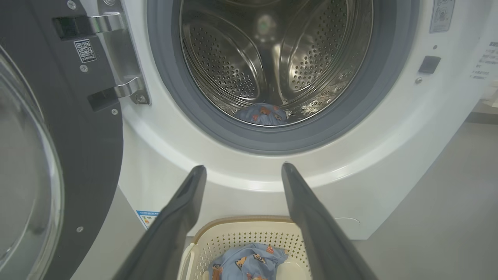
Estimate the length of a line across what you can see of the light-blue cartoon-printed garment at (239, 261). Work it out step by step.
Real size ≈ 15.5 cm
Edge pixels: (213, 261), (283, 261)
Size in pixels = 283 − 213 = 70 px
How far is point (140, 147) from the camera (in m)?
0.295
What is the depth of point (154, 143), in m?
0.295
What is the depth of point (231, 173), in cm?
35.1
